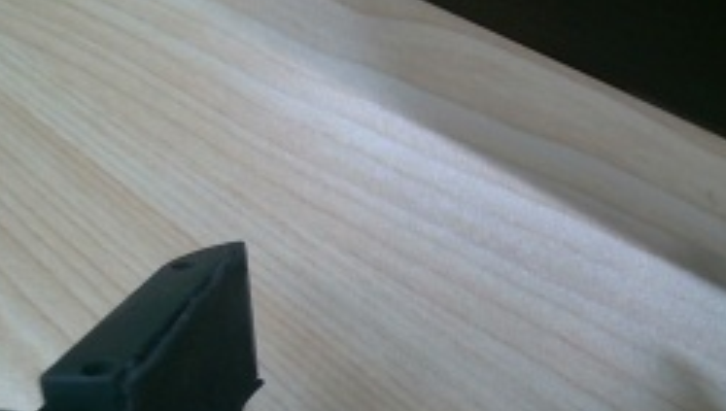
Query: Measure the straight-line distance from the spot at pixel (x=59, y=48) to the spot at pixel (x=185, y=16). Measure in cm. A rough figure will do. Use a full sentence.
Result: The straight-line distance between the spot at pixel (x=59, y=48) and the spot at pixel (x=185, y=16) is 3 cm.
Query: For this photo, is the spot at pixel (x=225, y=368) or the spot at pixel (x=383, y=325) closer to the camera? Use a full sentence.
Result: Weighing the spot at pixel (x=225, y=368) against the spot at pixel (x=383, y=325) for camera distance, the nearer is the spot at pixel (x=225, y=368).
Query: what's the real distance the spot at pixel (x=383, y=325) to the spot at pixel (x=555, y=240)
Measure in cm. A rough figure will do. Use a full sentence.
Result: The straight-line distance between the spot at pixel (x=383, y=325) and the spot at pixel (x=555, y=240) is 4 cm.
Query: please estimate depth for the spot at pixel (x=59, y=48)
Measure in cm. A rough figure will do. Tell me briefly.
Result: The depth of the spot at pixel (x=59, y=48) is 17 cm.
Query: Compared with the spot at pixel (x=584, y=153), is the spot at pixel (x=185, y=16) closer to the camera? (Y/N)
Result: N.
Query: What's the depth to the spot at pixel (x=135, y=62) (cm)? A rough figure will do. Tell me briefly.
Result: The spot at pixel (x=135, y=62) sits 17 cm from the camera.
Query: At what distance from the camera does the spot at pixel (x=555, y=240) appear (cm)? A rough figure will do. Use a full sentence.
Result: Seen from the camera, the spot at pixel (x=555, y=240) lies at a depth of 12 cm.
